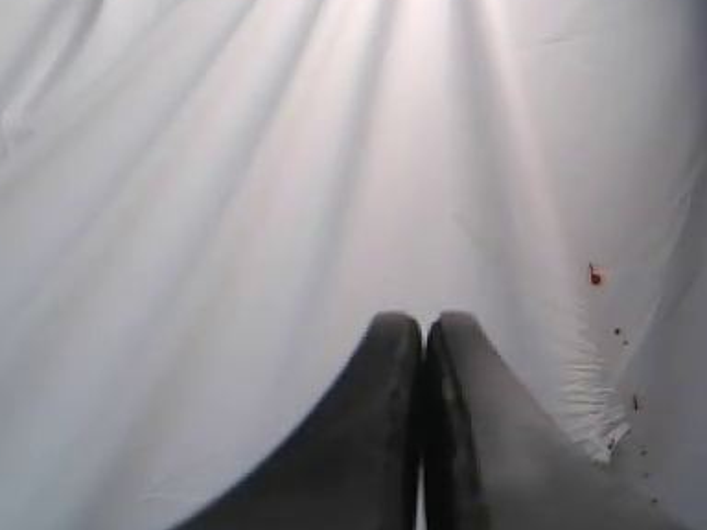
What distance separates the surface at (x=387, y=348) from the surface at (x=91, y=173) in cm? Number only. 105.5
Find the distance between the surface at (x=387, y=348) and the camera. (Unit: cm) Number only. 10.5
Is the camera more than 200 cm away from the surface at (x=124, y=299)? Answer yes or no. no
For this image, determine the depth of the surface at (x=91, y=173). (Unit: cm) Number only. 110.5
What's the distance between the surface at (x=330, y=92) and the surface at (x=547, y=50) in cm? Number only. 26.2
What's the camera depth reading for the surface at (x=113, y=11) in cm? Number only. 112.3
